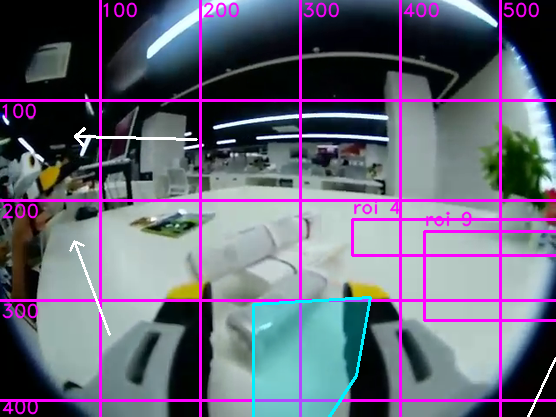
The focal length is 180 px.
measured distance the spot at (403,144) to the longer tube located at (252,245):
9.0ft
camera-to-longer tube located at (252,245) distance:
0.5ft
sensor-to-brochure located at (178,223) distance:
1.2ft
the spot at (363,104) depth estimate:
11.8ft
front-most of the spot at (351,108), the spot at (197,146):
The spot at (351,108)
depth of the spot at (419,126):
6.0ft
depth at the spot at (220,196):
2.6ft
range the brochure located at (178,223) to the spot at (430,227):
2.0ft
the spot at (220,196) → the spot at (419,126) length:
9.1ft
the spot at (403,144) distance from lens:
6.7ft
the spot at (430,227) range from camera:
1.1ft
